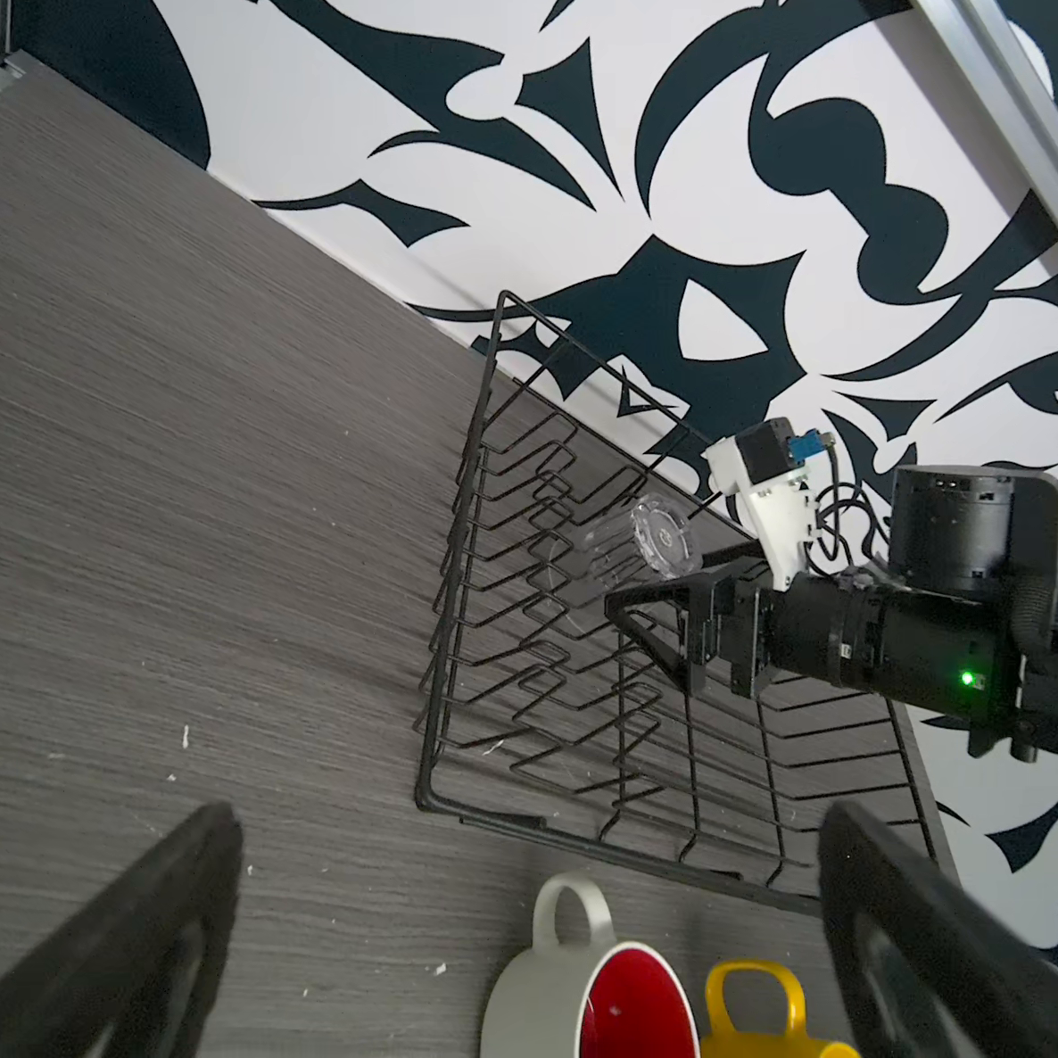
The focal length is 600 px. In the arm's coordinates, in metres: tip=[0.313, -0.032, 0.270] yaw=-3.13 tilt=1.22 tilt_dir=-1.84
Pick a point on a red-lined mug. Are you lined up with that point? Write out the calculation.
Red-lined mug: at (635, 1007)
Going straight down, the gripper lands at: (161, 947)
Offset right in the picture: about 0.232 m
Offset up in the picture: about -0.023 m
Picture right, in the arm's axes = (cos(yaw), sin(yaw)) = (cos(-3.13), sin(-3.13)) = (-1.000, -0.012)
Picture up, in the arm's axes = (-sin(yaw), cos(yaw)) = (0.012, -1.000)
Move = offset right * picture right + offset up * picture up = 0.232 * (-1.000, -0.012) + (-0.023) * (0.012, -1.000) = (-0.232, 0.020) m
Goal = tip + move = (0.313, -0.032) + (-0.232, 0.020) = (0.081, -0.012) m
Distance to move = sqrt((-0.232)^2 + 0.020^2) = 0.233 m
Lined up (within 0.02 m)? 0.233 >= 0.02, so no
